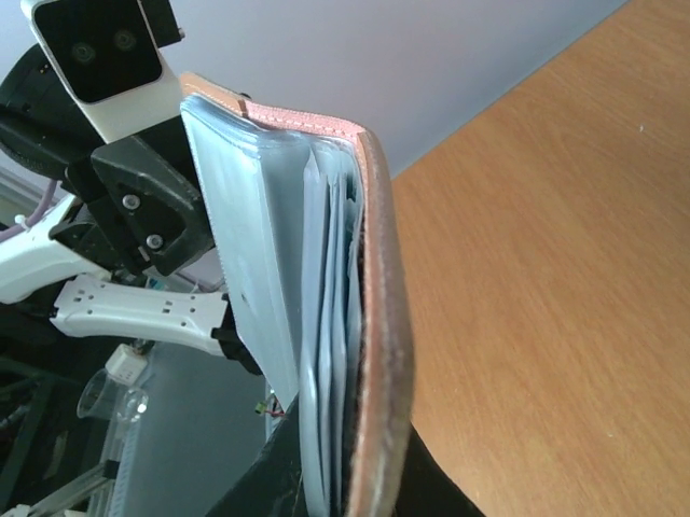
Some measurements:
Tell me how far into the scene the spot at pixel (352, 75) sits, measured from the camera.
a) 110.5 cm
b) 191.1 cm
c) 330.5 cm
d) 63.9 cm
d
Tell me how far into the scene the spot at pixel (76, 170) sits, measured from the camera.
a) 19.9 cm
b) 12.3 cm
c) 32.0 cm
a
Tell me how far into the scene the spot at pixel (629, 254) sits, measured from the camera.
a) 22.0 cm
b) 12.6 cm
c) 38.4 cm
c
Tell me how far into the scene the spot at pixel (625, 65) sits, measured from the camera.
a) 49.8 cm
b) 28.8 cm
a
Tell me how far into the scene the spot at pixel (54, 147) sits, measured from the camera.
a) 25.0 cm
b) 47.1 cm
a
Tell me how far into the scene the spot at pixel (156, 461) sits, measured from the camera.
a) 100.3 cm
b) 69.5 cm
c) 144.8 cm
b
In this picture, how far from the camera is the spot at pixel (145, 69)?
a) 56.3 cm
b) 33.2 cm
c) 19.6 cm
c
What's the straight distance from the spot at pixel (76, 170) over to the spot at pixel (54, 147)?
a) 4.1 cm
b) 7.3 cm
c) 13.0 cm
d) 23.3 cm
b
